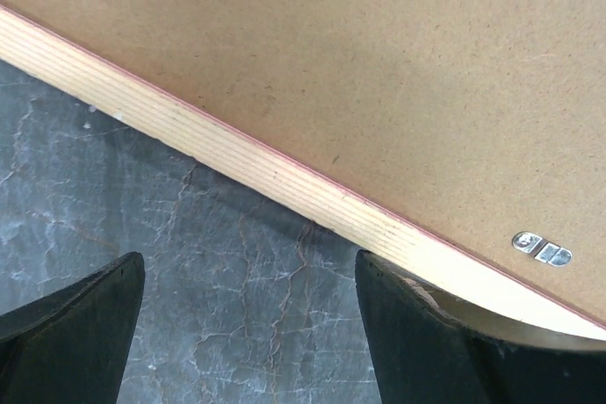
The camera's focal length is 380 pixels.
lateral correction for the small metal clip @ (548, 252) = Right.
